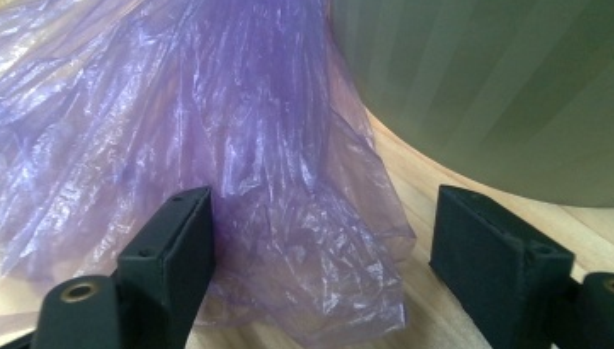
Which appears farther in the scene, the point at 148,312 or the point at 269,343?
the point at 269,343

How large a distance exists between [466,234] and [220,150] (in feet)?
0.216

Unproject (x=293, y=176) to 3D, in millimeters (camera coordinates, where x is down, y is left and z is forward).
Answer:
(1, 4, 98)

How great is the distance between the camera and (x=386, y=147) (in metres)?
0.127

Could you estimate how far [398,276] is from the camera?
0.286 feet

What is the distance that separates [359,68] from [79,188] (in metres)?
0.095

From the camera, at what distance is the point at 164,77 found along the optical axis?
129 millimetres

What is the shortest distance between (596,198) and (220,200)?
11.2 cm

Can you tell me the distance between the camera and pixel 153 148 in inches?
4.13

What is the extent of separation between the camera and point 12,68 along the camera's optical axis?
5.05 inches

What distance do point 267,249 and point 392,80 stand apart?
2.63 inches

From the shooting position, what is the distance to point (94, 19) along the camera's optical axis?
6.02 inches

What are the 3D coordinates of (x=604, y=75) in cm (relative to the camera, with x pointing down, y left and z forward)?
(-2.1, -6.2, 8.0)

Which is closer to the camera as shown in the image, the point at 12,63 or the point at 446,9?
the point at 446,9

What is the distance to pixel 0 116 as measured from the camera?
110mm

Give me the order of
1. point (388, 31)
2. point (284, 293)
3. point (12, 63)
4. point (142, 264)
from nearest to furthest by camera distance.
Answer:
point (142, 264)
point (284, 293)
point (388, 31)
point (12, 63)

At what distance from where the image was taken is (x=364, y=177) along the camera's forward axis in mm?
101
